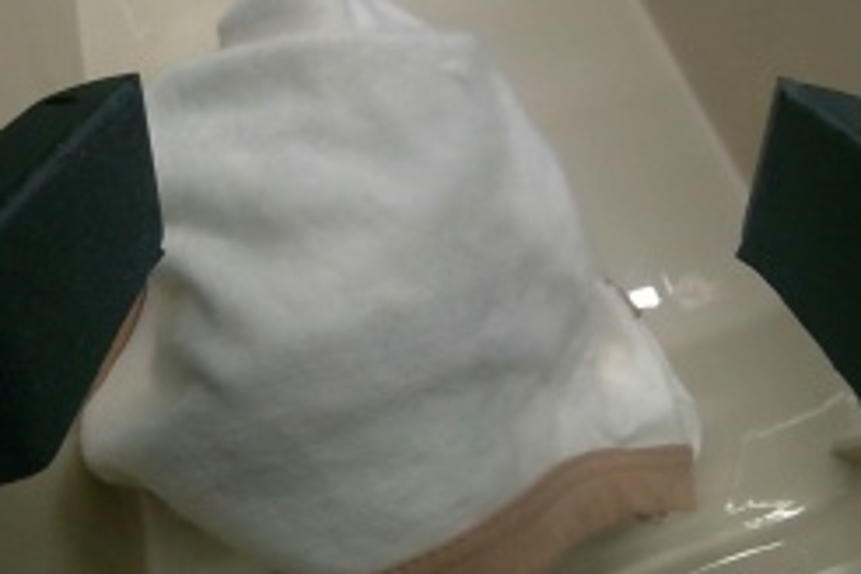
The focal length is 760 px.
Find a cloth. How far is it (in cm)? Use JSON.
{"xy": [397, 313], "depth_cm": 10.9}
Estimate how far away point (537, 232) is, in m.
0.13
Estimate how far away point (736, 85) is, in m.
0.21
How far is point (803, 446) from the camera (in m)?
0.18
